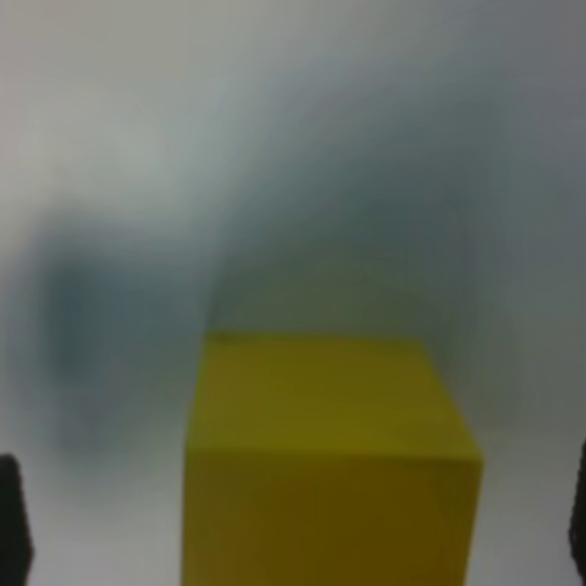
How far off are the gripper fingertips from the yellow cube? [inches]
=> 0.9
